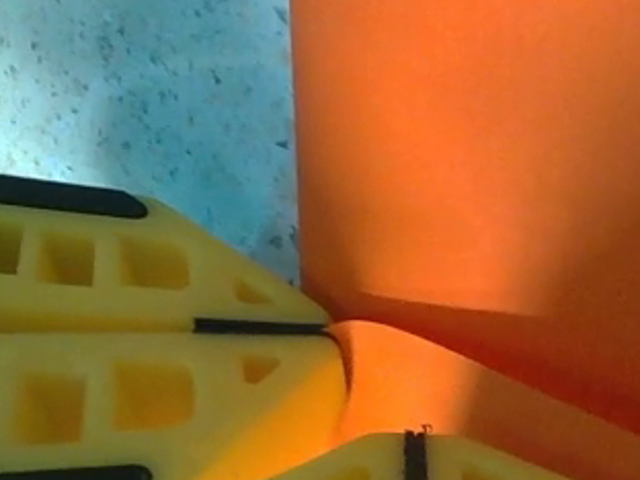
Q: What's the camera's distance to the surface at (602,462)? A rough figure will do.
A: 9 cm from the camera.
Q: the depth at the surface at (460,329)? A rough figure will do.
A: Looks like 11 cm.
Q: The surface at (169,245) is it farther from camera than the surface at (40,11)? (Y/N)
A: N
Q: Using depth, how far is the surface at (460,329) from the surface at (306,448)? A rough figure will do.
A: 3 cm
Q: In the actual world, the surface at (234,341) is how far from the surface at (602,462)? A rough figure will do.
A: About 5 cm apart.
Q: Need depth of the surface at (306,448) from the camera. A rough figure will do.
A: That's 12 cm.
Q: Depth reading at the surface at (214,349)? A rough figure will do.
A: The surface at (214,349) sits about 11 cm away.
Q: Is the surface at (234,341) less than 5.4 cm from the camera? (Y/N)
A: N
